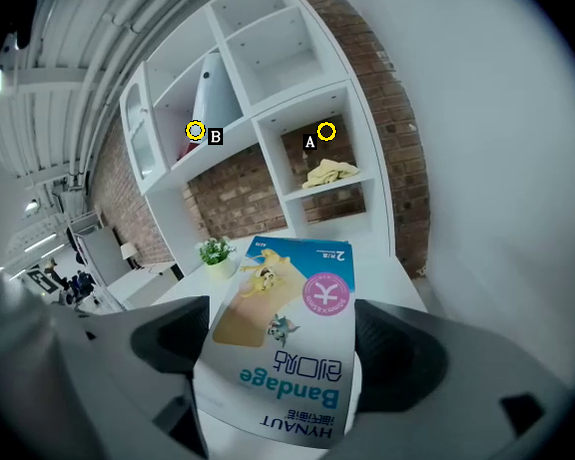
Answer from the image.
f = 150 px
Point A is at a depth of 0.586 metres.
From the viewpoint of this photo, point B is 0.406 metres away.
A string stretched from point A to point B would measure 0.527 metres.
